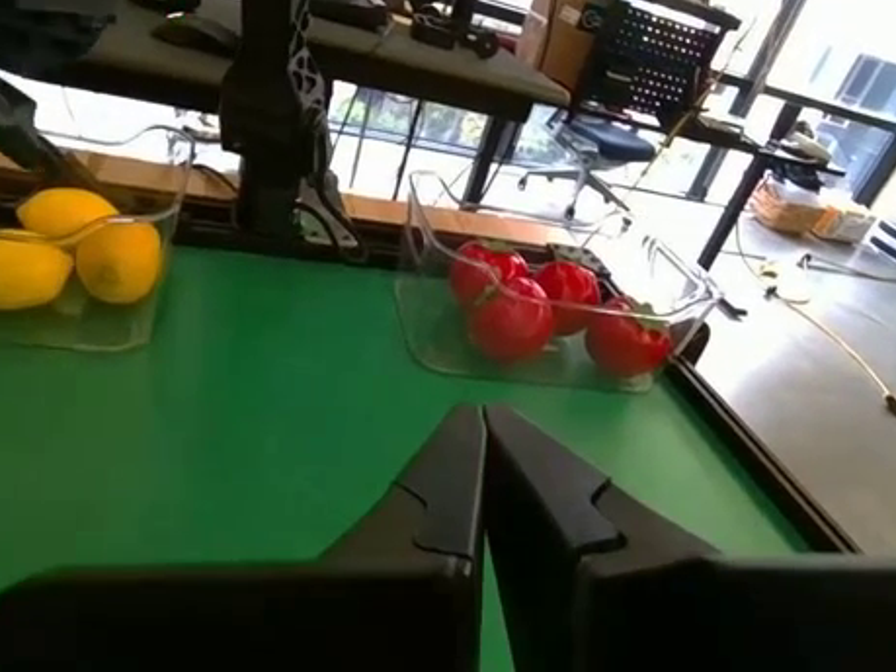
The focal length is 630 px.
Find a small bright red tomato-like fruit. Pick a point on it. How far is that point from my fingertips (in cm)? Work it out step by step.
Where the fingertips would meet: at (496, 426), depth ≈ 10.9 cm
Small bright red tomato-like fruit: at (512, 319), depth ≈ 49.7 cm
Ahead = object depth − fingertip depth = 49.7 − 10.9 = 38.8 cm
Right of the fingertips ≈ 5.0 cm
Down from the fingertips ≈ -1.8 cm
Distance = √(ahead² + right² + down²) = √(38.8² + 5.0² + (-1.8)²) = 39.2 cm
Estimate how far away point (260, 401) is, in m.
0.416
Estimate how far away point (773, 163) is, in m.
2.914
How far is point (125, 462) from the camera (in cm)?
34.4
